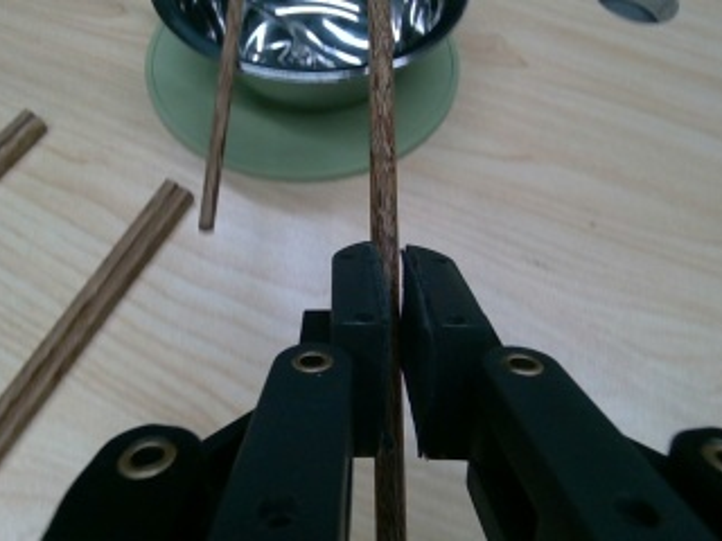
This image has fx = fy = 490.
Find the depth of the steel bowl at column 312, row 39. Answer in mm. Around 248 mm.
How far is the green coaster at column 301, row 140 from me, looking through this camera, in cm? That's 22.6 cm.
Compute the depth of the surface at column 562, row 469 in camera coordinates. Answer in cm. That's 5.3 cm.
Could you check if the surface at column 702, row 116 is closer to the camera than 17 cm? nope
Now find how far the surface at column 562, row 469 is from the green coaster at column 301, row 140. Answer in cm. Around 19.7 cm, point to point.
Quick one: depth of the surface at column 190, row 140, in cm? Maybe 22.4 cm.
